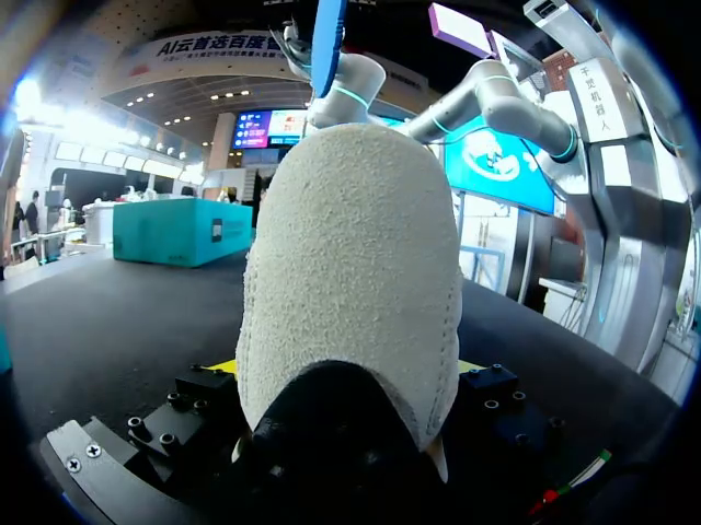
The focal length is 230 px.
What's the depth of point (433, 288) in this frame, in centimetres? Roughly 6.0 centimetres.
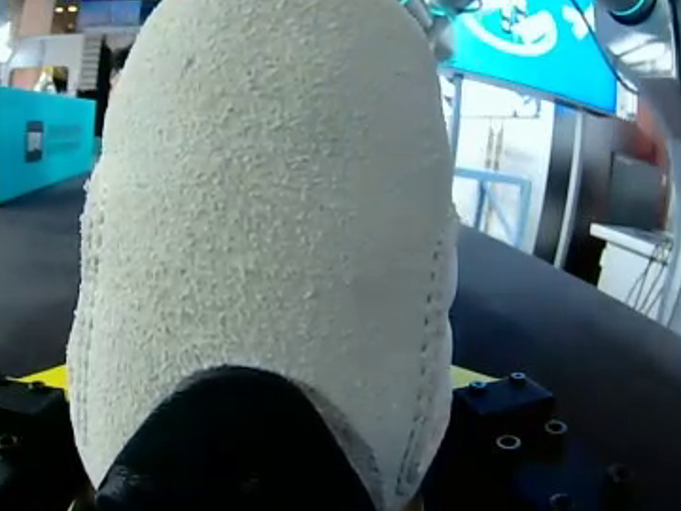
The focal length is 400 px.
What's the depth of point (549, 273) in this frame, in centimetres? Roughly 40.2 centimetres.
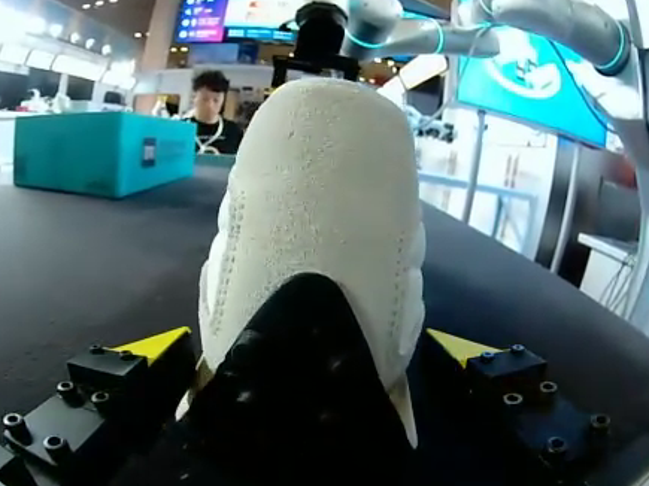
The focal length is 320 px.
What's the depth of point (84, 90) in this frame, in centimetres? Roughly 453.2 centimetres.
